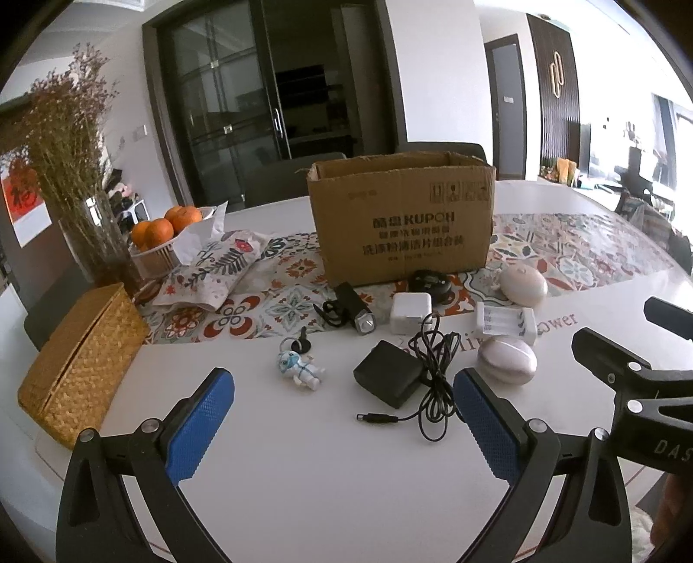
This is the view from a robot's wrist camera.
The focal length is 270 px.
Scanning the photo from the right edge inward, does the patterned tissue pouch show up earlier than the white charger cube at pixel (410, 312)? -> No.
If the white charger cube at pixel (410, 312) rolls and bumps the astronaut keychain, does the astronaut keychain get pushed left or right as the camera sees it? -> Left.
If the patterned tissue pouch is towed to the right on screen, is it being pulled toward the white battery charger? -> Yes.
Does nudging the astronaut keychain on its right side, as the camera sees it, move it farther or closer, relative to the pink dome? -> Farther.
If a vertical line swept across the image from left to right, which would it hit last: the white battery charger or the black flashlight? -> The white battery charger.
